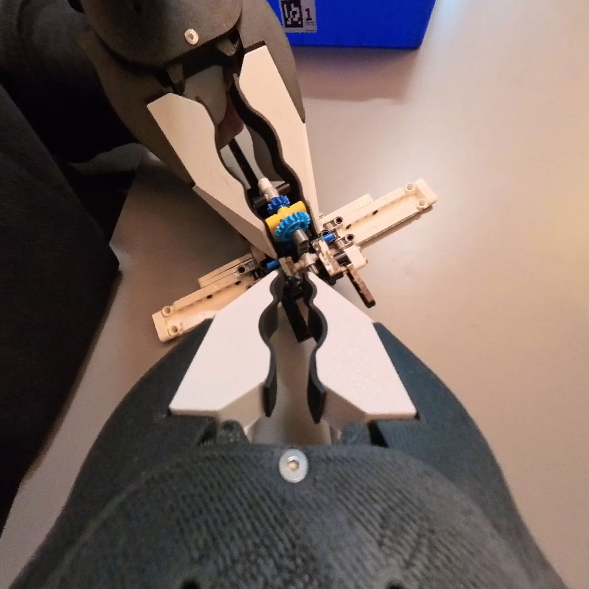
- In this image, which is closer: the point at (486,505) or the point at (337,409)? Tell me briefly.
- That's the point at (486,505).
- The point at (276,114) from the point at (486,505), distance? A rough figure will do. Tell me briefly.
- 17 cm or so.
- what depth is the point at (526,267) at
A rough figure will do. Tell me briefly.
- Approximately 17 cm.
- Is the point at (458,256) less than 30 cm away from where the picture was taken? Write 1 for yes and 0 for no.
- 1
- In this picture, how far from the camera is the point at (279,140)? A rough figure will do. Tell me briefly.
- I'd say 14 cm.
